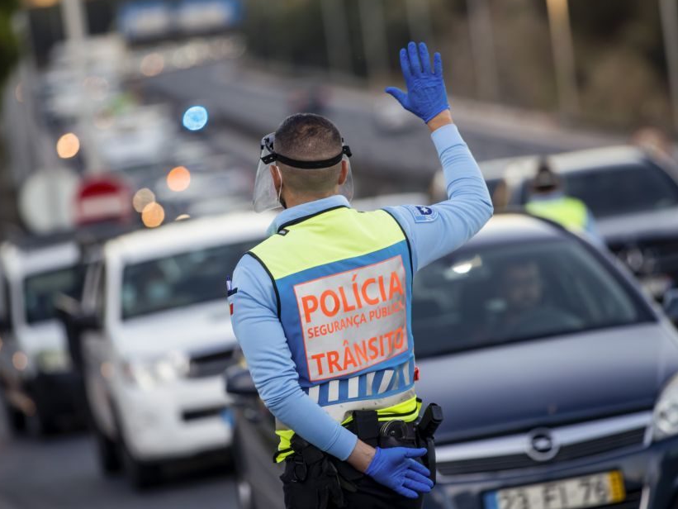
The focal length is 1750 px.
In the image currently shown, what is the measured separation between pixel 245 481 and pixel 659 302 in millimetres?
6394

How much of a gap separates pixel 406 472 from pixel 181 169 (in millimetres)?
15674

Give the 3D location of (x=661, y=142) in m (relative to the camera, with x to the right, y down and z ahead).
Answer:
(4.71, -1.63, 25.62)

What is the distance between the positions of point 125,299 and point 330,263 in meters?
7.87

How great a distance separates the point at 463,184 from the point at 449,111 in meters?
0.20

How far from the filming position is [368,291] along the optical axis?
4.41 metres

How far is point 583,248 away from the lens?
7.85m

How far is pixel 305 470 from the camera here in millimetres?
4284

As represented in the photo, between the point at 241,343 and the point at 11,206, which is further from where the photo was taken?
the point at 11,206

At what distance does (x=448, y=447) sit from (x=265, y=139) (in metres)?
2.02

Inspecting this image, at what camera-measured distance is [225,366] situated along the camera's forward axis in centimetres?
1137

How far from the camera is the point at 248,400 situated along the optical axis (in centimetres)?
742

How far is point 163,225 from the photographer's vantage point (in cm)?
1306

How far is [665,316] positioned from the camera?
737 centimetres

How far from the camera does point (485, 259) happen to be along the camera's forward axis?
7.89 metres

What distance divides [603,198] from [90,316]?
5412mm

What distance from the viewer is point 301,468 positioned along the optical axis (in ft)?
14.1

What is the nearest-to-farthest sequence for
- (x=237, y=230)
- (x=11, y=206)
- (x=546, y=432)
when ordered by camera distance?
(x=546, y=432), (x=237, y=230), (x=11, y=206)

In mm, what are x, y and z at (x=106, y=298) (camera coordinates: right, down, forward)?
(-1625, 308, 12225)

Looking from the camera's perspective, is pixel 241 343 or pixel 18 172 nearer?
pixel 241 343

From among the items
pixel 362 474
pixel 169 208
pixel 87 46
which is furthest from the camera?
pixel 169 208

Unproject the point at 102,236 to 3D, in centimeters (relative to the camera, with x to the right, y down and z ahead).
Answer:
(-221, -17, 1643)

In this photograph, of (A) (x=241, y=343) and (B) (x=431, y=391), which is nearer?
(A) (x=241, y=343)
